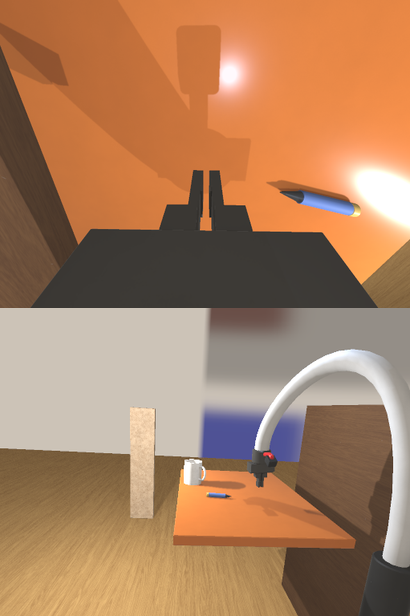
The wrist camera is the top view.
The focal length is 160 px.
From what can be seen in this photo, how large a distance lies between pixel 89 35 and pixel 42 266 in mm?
549

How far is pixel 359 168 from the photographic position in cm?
18.1

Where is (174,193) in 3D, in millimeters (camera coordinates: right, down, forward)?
(-42, 54, 218)

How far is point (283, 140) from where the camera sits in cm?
17.3

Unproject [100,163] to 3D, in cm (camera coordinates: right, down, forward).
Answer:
(-13.4, 1.2, 20.4)

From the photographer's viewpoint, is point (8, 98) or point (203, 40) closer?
point (203, 40)

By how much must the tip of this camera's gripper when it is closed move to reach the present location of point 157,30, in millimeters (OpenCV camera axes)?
(-42, -129, 14)

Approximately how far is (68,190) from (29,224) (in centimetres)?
25.0

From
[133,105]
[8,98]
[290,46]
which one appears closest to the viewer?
[290,46]

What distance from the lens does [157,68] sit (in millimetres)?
151

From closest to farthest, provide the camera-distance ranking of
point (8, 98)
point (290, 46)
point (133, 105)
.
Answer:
point (290, 46) < point (133, 105) < point (8, 98)

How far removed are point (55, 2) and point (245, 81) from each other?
0.174 meters

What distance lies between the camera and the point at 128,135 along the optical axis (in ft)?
0.602

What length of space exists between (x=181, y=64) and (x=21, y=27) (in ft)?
0.483

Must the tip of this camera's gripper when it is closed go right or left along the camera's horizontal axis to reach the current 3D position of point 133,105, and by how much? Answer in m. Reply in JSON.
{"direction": "left", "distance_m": 0.076}

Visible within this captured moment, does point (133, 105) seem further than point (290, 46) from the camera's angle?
Yes

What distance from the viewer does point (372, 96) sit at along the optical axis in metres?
0.148

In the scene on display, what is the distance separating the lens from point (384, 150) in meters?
0.170

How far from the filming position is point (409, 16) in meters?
0.122

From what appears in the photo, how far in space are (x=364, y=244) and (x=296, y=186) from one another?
15.8 cm

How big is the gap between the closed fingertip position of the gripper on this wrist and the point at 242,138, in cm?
7.7

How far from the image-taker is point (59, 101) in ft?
0.563

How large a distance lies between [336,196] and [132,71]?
27.5cm

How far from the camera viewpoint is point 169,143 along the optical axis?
184mm

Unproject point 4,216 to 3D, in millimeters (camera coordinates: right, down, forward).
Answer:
(-383, 121, 305)
